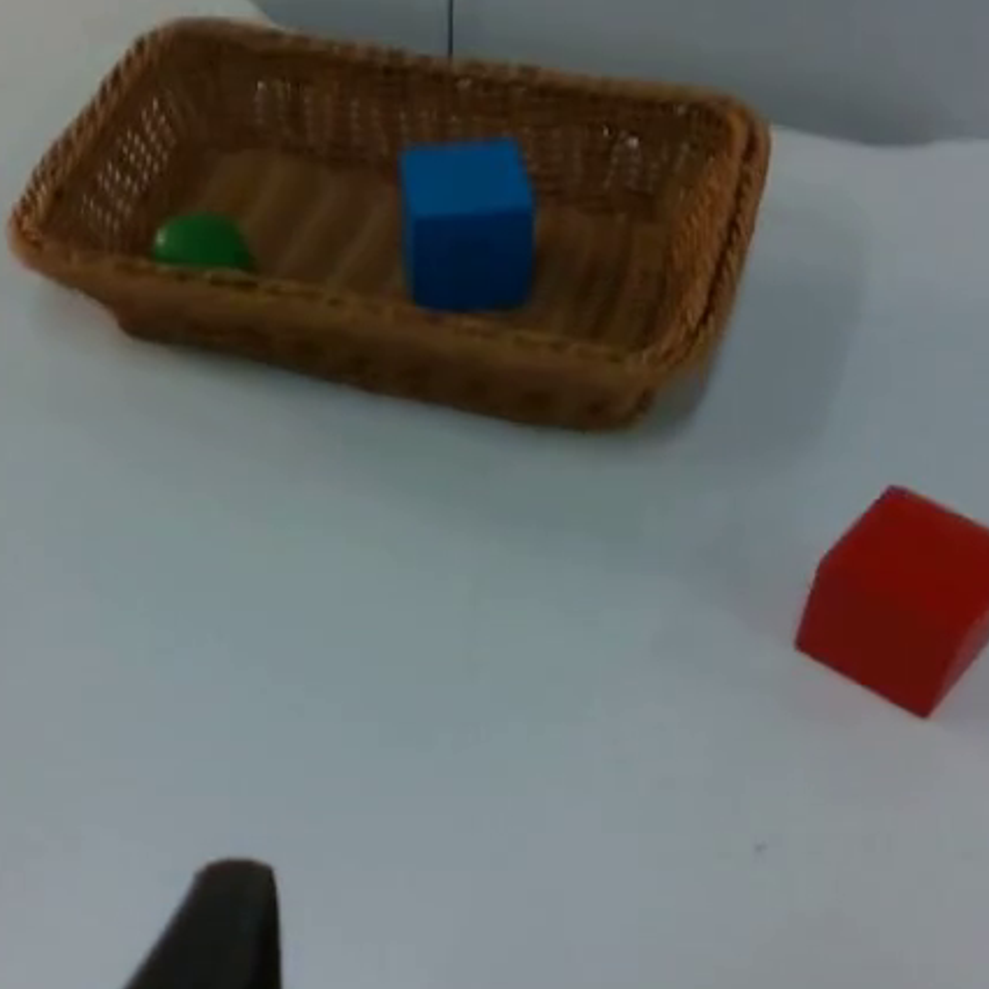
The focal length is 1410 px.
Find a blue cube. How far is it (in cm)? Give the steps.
Position in the image: (467, 189)
Opposite edges: (405, 230), (533, 222)
Apparent span = sqrt((533 - 405)^2 + (230 - 222)^2) = 128 px
True span ≈ 5.1 cm
Depth = focal length * true span / apparent span = 1410 * 5.1 / 128 = 56.2 cm
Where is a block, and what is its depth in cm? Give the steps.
Position in the image: (911, 593)
Opposite edges: (864, 683), (949, 512)
Apparent span = sqrt((949 - 864)^2 + (683 - 512)^2) = 191 px
True span ≈ 6.2 cm
Depth = focal length * true span / apparent span = 1410 * 6.2 / 191 = 45.8 cm
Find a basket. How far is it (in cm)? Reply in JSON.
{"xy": [265, 128], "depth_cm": 68.5}
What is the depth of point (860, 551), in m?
0.46
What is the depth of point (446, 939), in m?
0.42
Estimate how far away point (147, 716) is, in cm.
48.1
